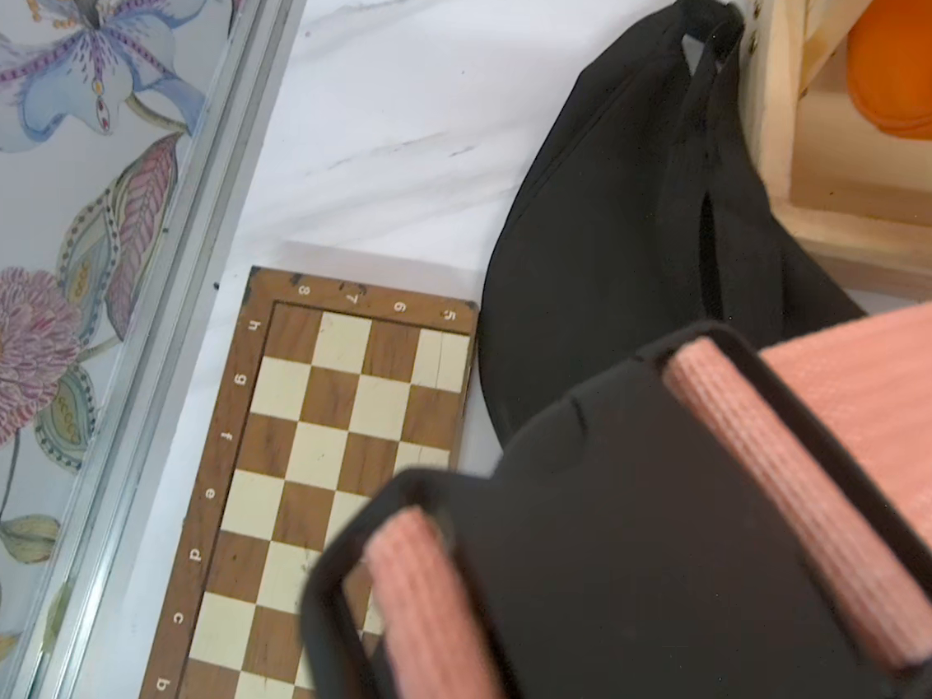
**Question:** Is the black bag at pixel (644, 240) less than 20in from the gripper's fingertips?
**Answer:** Yes.

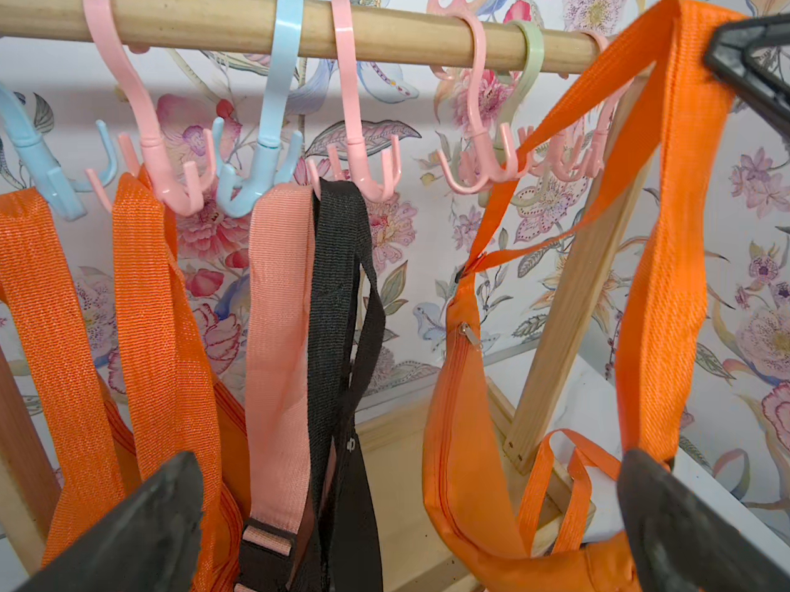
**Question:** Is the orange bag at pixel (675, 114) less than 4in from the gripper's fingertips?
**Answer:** No.

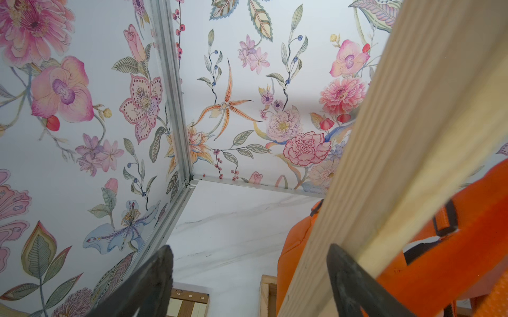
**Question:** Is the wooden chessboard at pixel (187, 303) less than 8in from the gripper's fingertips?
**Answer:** No.

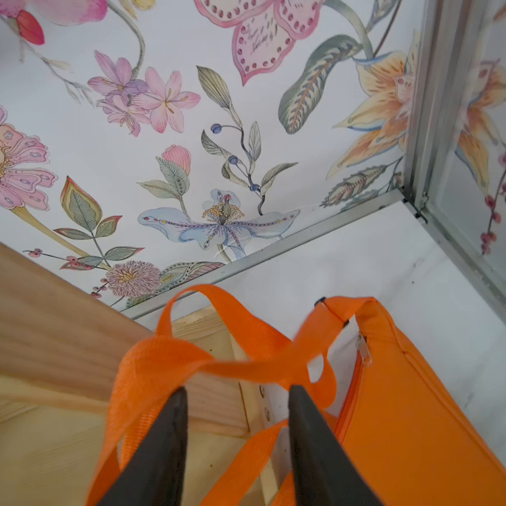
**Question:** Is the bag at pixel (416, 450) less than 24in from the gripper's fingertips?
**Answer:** Yes.

